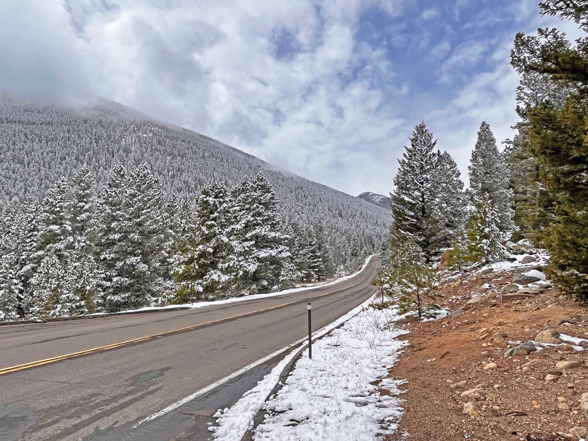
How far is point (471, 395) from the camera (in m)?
3.968
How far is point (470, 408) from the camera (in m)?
3.622
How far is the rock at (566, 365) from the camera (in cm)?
402.0
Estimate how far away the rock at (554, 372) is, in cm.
398.0
